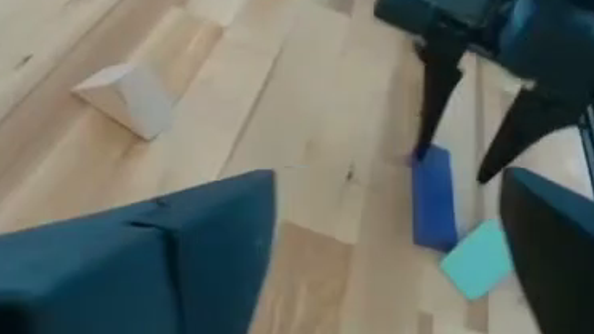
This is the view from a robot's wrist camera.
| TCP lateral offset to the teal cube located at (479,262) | right by 7.3 centimetres |
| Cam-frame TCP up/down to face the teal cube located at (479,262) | down |
